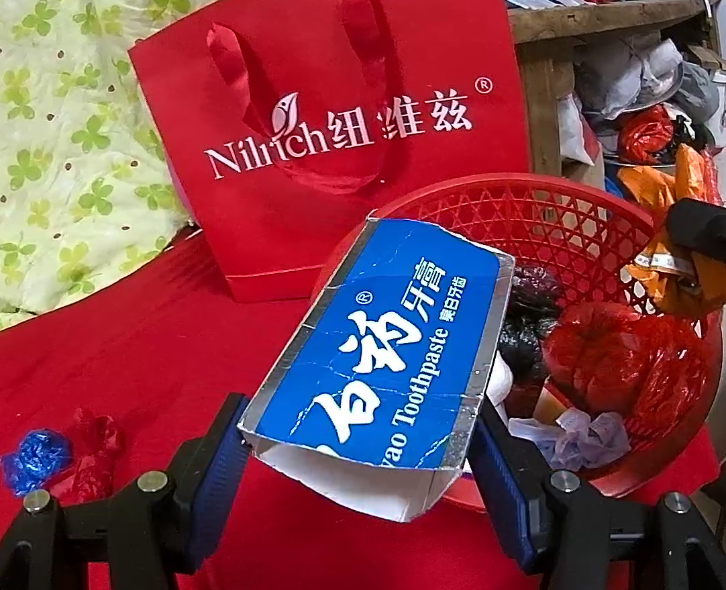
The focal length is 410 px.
1. Give me the range from the camera to point 575,431. Tell me briefly.
18.5 cm from the camera.
2. In this picture, how far from the camera is point 682,207? Tell me briefly.
11.9 cm from the camera.
3. camera to point 308,428 distance pls
Tell me briefly.
Close to 9.6 cm.
